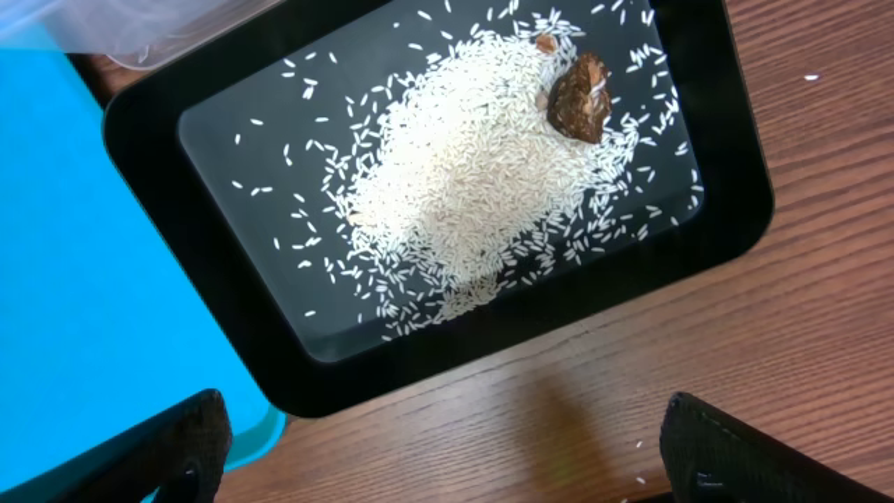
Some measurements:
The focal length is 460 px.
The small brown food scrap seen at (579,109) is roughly 3 centimeters across.
